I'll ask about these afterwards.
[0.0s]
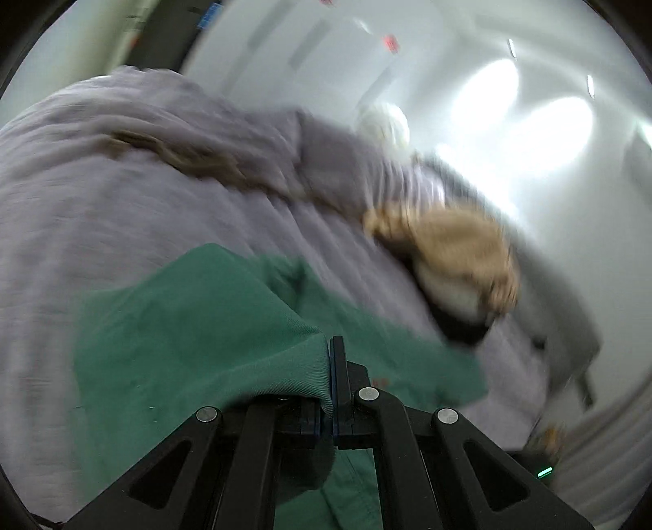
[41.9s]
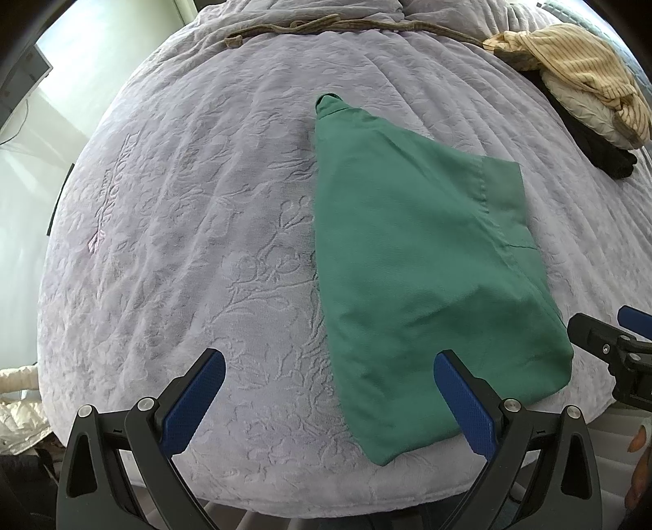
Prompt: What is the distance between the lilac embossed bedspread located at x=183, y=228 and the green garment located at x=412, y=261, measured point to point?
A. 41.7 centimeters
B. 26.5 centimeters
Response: B

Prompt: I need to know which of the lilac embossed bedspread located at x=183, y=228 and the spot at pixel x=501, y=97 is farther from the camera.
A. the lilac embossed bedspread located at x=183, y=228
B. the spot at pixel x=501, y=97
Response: B

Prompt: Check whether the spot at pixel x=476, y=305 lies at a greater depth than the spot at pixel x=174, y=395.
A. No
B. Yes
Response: B

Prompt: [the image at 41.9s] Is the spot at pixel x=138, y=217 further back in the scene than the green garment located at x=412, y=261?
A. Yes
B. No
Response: A

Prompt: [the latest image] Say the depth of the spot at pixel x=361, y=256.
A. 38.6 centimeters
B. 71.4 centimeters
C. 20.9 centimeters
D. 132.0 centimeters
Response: C

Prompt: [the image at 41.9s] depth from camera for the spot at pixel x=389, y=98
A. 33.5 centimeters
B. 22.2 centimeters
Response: A

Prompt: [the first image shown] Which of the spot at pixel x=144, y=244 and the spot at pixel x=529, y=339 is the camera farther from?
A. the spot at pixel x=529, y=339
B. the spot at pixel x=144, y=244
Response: A

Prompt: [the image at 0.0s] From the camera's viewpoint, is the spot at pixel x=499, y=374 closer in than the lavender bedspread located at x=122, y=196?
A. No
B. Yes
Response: A

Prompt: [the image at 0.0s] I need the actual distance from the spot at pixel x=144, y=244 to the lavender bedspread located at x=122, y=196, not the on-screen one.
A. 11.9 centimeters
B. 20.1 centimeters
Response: A

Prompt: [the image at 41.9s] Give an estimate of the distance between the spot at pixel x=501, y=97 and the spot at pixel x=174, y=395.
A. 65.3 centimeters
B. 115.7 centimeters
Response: A

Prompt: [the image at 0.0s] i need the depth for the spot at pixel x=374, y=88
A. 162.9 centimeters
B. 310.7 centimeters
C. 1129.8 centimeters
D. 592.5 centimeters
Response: A

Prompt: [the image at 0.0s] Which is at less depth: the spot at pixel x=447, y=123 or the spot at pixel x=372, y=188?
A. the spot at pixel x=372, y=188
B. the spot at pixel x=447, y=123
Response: A

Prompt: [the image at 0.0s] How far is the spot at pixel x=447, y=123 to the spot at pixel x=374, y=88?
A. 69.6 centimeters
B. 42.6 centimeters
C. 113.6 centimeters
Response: A

